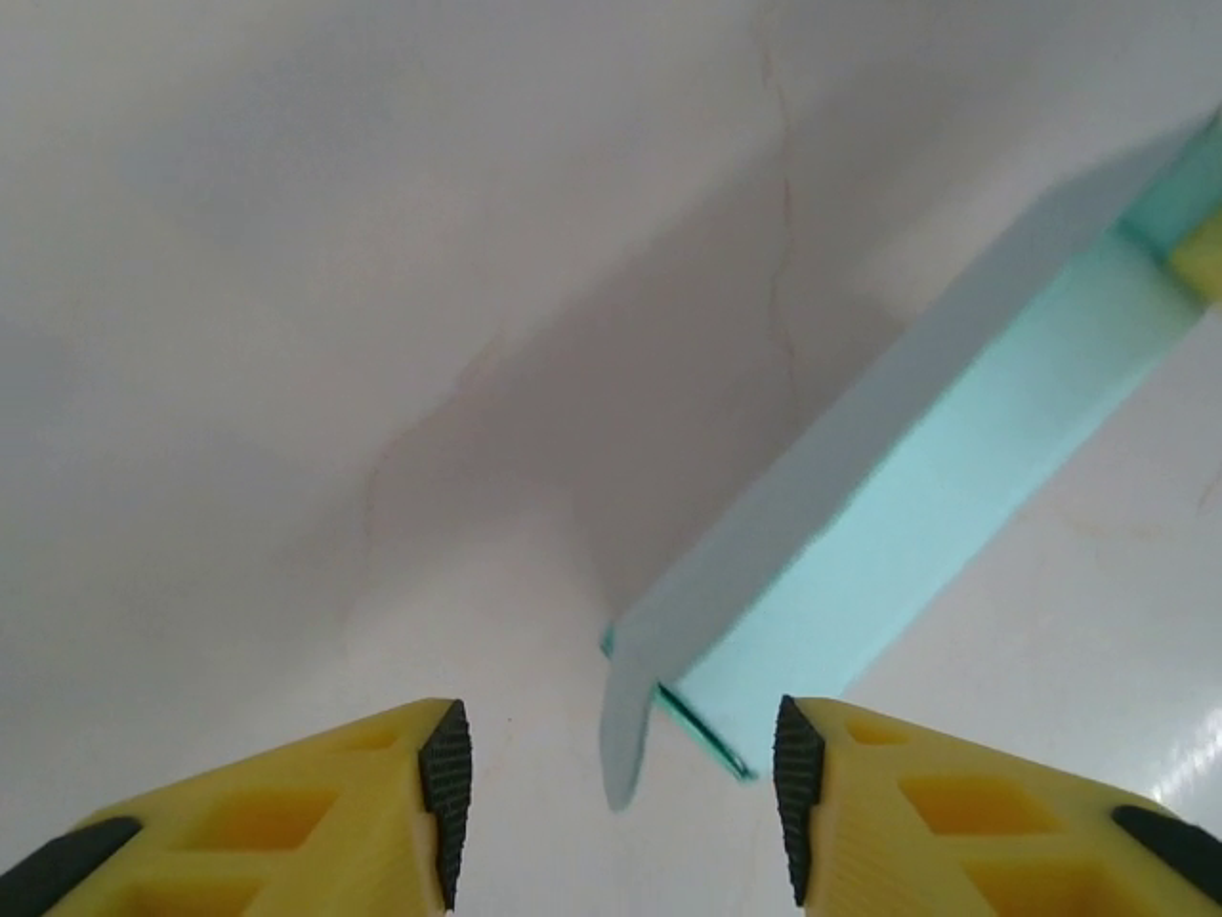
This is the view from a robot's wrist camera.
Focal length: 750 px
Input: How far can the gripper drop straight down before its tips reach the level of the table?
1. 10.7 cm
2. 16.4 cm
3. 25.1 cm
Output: 2
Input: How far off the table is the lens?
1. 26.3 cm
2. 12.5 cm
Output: 1
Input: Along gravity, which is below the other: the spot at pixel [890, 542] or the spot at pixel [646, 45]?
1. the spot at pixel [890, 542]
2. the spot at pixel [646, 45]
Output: 2
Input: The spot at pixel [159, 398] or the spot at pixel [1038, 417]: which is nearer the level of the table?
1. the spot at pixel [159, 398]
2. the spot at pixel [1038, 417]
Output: 1
